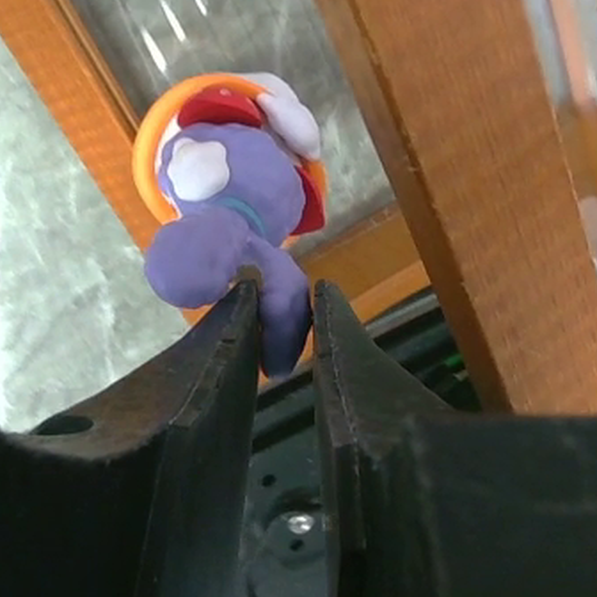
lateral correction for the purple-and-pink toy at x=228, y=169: Left
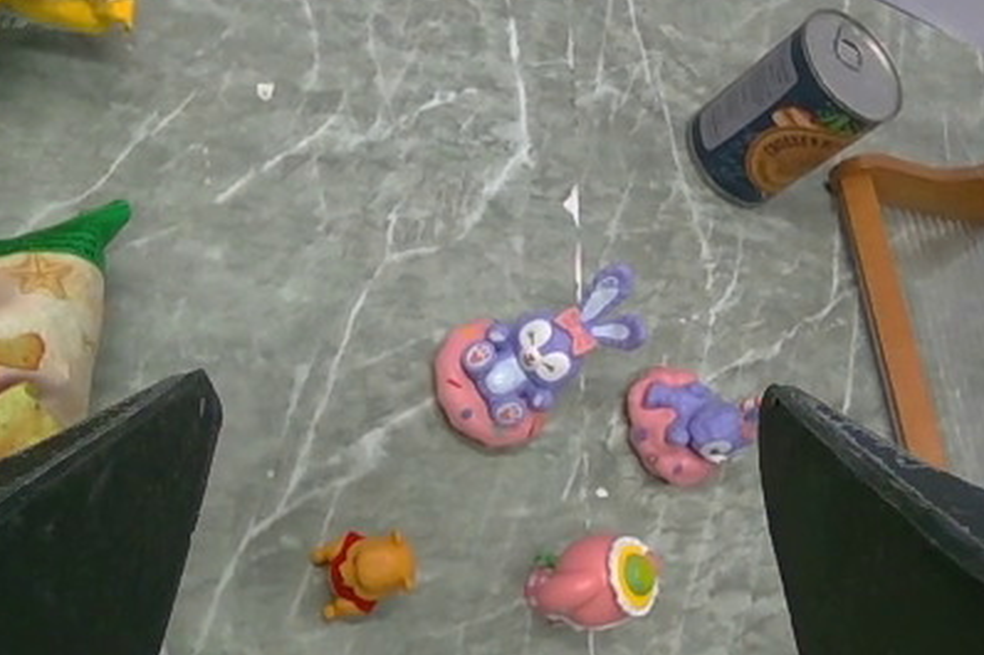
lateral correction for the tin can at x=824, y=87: Right
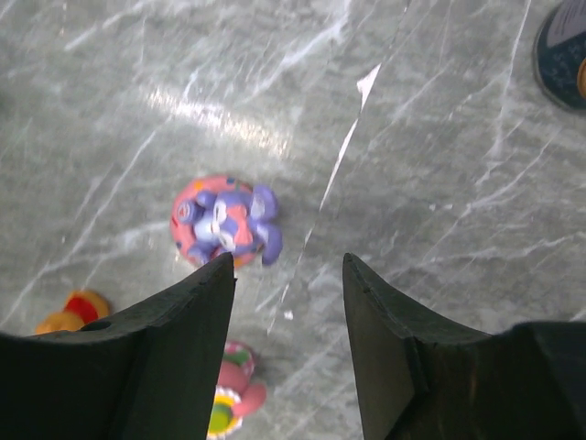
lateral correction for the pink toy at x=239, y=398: Left
